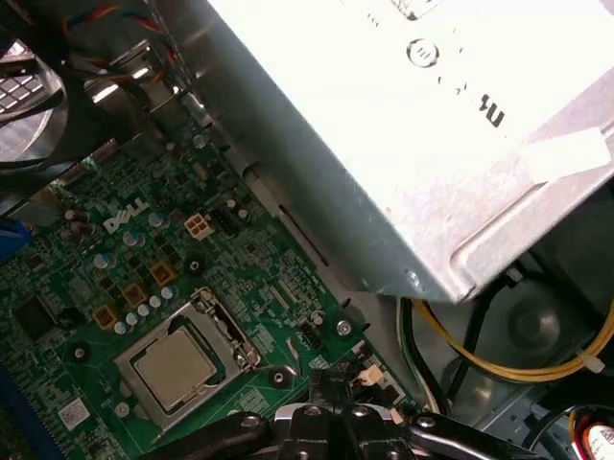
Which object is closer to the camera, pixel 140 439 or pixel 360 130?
pixel 360 130

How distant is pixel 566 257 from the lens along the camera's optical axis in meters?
0.199

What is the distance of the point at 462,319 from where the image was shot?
219mm

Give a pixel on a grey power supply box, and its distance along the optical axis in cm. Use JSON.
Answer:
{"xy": [385, 144], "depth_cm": 7.2}

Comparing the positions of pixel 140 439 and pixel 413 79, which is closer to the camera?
pixel 413 79

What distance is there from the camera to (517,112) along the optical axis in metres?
0.073

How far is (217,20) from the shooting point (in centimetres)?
8.0

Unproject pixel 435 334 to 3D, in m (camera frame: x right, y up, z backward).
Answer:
(0.074, -0.058, -0.218)

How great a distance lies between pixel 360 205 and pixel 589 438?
155mm

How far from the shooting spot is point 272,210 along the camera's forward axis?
0.220 m

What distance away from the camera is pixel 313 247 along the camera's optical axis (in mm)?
216

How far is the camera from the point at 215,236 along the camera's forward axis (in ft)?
0.692

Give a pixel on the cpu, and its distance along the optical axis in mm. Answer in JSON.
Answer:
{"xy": [176, 364], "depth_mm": 195}

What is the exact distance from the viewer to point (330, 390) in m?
0.124

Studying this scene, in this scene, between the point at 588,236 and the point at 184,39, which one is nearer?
the point at 184,39

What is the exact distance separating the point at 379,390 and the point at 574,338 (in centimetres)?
12.4

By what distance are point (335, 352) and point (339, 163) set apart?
0.152 metres

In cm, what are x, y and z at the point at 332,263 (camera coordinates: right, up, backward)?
(1.4, -1.5, -20.2)

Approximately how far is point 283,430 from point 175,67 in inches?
6.70
